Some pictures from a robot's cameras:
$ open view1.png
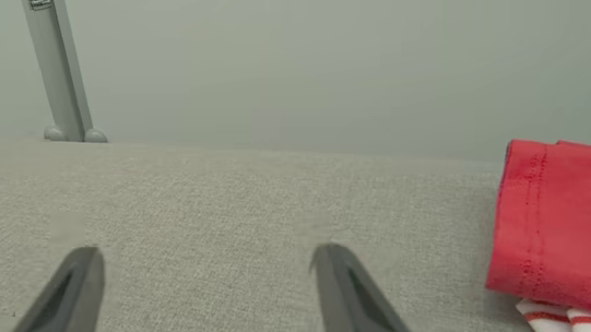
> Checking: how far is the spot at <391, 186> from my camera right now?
~33.0 centimeters.
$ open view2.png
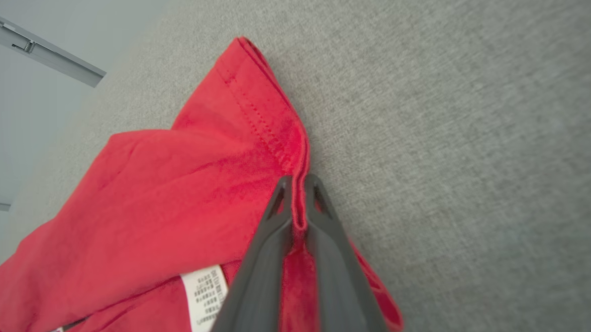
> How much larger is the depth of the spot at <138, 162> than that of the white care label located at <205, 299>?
~2.3 centimeters.
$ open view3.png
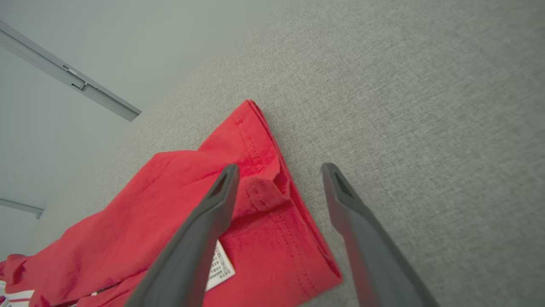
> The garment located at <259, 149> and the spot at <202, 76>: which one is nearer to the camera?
The garment located at <259, 149>.
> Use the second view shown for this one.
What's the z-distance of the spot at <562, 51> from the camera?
~6.5 centimeters.
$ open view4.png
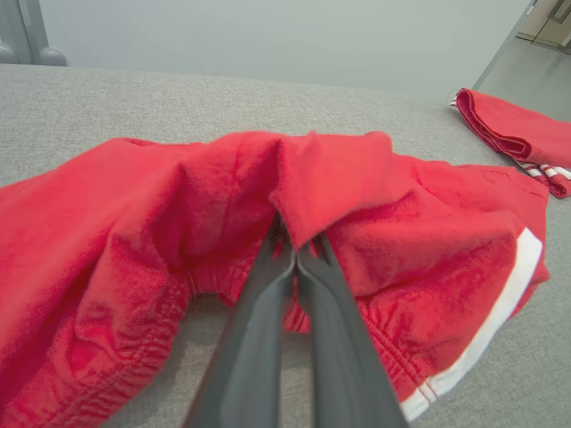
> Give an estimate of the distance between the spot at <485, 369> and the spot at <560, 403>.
~5.1 centimeters.
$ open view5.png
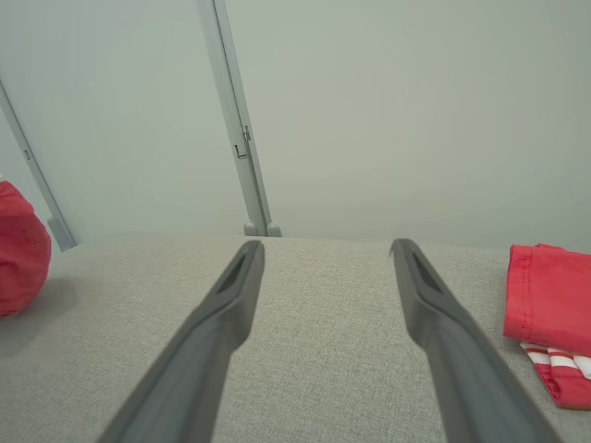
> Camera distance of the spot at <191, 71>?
~75.2 centimeters.
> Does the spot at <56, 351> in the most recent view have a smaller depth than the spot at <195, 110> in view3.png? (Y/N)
N.
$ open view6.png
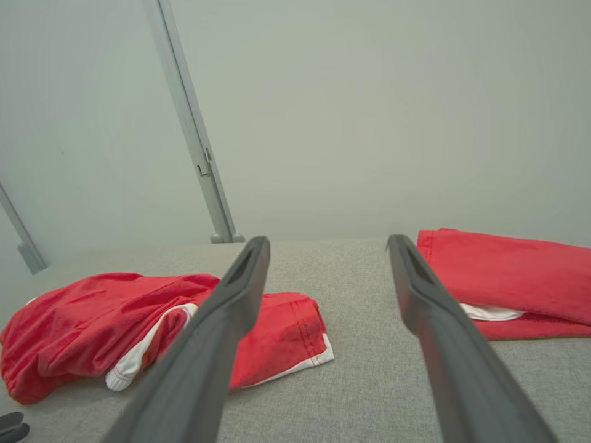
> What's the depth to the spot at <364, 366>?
~23.9 centimeters.
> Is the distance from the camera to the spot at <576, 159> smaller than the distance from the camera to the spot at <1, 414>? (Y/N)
N.
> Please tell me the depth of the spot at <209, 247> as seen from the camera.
~53.1 centimeters.
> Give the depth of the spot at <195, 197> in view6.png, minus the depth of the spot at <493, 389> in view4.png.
70.5 centimeters.
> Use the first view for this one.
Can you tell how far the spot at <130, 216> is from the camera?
~29.6 centimeters.
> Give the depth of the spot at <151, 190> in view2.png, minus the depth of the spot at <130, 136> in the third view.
-19.7 centimeters.
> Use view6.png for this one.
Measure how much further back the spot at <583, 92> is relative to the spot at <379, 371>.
~23.2 centimeters.
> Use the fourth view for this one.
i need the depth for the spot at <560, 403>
~17.0 centimeters.
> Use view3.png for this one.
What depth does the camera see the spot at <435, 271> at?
~8.0 centimeters.
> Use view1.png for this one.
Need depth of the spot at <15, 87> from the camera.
~74.6 centimeters.
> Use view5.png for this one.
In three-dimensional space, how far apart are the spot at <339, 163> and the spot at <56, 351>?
~54.1 centimeters.
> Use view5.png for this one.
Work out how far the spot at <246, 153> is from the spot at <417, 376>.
~65.1 centimeters.
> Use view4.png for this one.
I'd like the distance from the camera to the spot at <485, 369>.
~16.8 centimeters.
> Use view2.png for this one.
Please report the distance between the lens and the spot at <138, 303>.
~11.2 centimeters.
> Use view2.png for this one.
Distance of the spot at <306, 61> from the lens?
~10.8 centimeters.
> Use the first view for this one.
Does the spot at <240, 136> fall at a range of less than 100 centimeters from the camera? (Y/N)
Y.
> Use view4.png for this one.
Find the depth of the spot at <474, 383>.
~16.1 centimeters.
